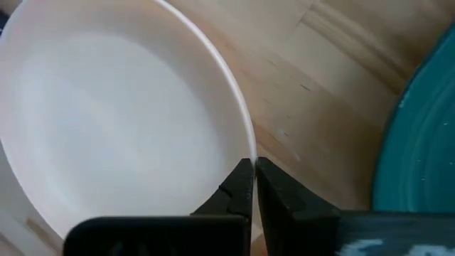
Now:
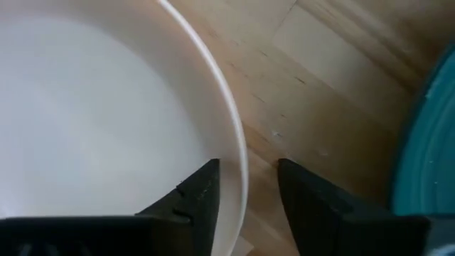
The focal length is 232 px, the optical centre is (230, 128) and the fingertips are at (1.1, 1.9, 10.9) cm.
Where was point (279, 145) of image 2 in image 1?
[286, 143]
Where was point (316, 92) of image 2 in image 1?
[318, 97]
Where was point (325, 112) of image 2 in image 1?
[325, 114]
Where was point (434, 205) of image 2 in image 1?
[421, 200]
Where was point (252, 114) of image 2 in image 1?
[260, 114]
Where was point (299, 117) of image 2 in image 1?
[303, 119]
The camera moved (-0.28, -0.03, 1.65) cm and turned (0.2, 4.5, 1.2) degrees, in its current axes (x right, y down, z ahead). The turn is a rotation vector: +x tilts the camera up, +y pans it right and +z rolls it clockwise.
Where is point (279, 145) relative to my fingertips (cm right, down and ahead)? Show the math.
Match in image 1: (286, 143)
Lens distortion: small
Corrected for the turn = (286, 143) rotated by (-0.2, -4.5, -1.2) degrees = (267, 143)
Parallax in x = 267 - 279 = -12 px
Pixels from centre = 267 - 230 = 37 px
Depth = (focal length × move right - pixels from centre × move ahead) / parallax = (232 × (-0.28) - 37 × 1.65) / (-12) = (-64.96 - 61.05) / (-12) = -126.01 / (-12) = 10.5 cm
Right of the camera = (x - centre x) × depth / focal length = (279 - 230) × 10.5 / 232 = 2.2 cm
Down from the camera = (y - centre y) × depth / focal length = (145 - 128) × 10.5 / 232 = 0.8 cm
Offset = (right, down, depth) - fingertips = (2.2, 0.8, 10.5) - (1.1, 1.9, 10.9) = (1.1, -1.1, -0.4) cm
Between the fingers? maybe
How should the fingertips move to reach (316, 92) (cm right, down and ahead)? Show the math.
Match in image 1: (318, 97)
Lens distortion: small
Corrected for the turn = (318, 97) rotated by (-0.2, -4.5, -1.2) degrees = (297, 97)
Parallax in x = 297 - 316 = -19 px
Pixels from centre = 297 - 230 = 67 px
Depth = (focal length × move right - pixels from centre × move ahead) / parallax = (232 × (-0.28) - 67 × 1.65) / (-19) = (-64.96 - 110.55) / (-19) = -175.51 / (-19) = 9.2 cm
Right of the camera = (x - centre x) × depth / focal length = (316 - 230) × 9.2 / 232 = 3.4 cm
Down from the camera = (y - centre y) × depth / focal length = (92 - 128) × 9.2 / 232 = -1.4 cm
Offset = (right, down, depth) - fingertips = (3.4, -1.4, 9.2) - (1.1, 1.9, 10.9) = (2.3, -3.3, -1.7) cm
Between the fingers? no
